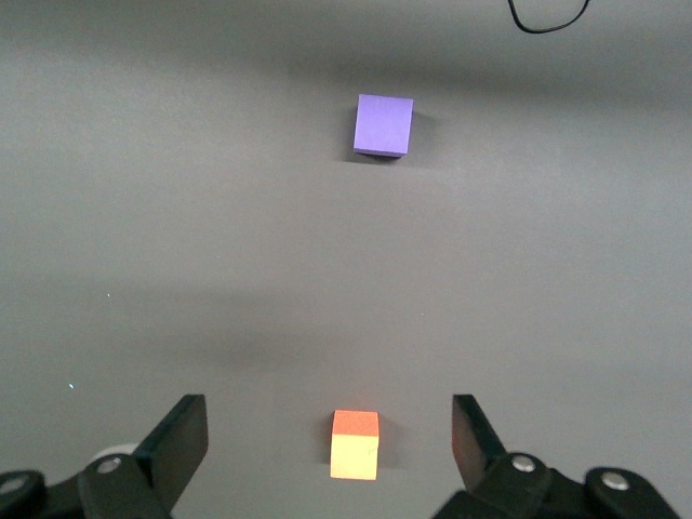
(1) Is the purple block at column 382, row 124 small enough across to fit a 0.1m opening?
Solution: Yes
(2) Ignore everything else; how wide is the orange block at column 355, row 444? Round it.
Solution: 0.06m
